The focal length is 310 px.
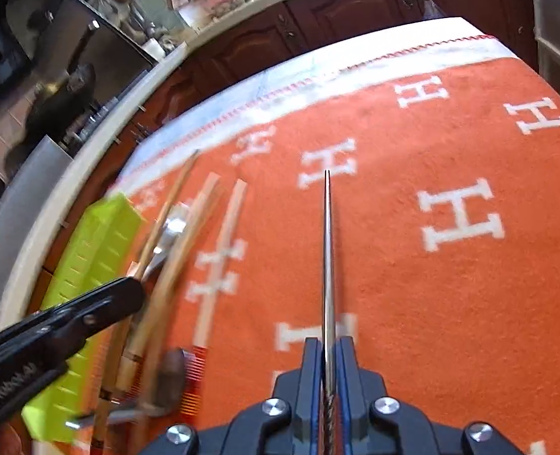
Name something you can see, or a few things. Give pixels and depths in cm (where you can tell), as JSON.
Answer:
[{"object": "metal chopstick", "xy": [328, 251]}, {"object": "green tray", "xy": [95, 261], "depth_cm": 29.3}, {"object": "cloth", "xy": [476, 296], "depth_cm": 12.2}]

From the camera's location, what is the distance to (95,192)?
56.8 cm

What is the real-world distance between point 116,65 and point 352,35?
78.0cm

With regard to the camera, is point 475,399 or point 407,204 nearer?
point 475,399

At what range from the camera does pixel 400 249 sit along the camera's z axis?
16.0cm

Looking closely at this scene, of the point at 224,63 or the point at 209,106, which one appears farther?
the point at 224,63

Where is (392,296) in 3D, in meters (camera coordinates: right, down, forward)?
(0.057, 0.035, 0.146)

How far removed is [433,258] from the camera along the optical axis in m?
0.146

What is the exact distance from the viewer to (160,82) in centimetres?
76.3

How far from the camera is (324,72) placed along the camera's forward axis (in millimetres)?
355

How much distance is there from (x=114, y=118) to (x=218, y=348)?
0.643 metres

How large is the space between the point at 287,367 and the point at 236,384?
0.117 ft

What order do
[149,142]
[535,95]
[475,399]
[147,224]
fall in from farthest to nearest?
[149,142]
[147,224]
[535,95]
[475,399]

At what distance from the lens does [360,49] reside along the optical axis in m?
0.368

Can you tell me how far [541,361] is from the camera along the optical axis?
3.42 inches

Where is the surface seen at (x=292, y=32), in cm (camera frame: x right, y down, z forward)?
(1.5, -60.8, 81.8)

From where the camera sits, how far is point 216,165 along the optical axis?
0.335m

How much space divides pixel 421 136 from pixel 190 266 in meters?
0.210
